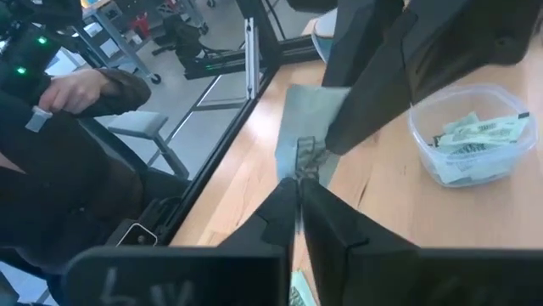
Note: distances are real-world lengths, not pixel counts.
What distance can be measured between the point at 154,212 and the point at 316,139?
325 millimetres

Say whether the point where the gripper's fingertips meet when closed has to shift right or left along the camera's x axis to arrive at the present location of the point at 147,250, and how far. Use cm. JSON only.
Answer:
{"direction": "left", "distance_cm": 2.7}

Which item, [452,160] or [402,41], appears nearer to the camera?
[402,41]

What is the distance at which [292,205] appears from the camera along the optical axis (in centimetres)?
8.3

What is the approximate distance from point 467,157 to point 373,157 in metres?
0.111

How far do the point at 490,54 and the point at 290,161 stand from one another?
0.093 meters

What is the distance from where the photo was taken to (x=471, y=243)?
8.95 inches

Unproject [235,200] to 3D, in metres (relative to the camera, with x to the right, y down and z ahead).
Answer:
(-0.047, 0.066, 0.374)

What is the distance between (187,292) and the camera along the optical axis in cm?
3.6

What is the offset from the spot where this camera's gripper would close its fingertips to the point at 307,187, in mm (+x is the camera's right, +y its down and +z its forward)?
(3, -5, -9)

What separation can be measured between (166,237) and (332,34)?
33.5 cm

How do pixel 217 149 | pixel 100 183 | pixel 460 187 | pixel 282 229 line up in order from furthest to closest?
pixel 100 183 > pixel 217 149 > pixel 460 187 > pixel 282 229

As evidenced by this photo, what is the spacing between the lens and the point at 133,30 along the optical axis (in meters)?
3.907

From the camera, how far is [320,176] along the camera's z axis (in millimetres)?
115

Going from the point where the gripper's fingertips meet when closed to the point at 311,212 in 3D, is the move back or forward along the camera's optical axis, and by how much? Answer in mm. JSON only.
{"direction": "back", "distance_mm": 18}

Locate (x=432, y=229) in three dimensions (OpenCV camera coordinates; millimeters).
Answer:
(147, 70, 247)

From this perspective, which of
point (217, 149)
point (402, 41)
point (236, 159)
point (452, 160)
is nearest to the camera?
point (402, 41)

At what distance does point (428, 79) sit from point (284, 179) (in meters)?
0.070

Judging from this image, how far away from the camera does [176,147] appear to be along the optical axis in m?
2.408

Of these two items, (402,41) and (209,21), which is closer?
(402,41)

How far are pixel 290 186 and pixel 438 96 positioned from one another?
25.6cm

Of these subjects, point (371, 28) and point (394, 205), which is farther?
point (394, 205)

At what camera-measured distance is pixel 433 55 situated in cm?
10.3

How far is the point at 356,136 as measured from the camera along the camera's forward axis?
11.2cm

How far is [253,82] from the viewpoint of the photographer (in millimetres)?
544

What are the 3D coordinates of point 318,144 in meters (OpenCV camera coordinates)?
(0.019, -0.003, 0.111)

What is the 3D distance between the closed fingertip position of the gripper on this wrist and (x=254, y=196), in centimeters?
26.0
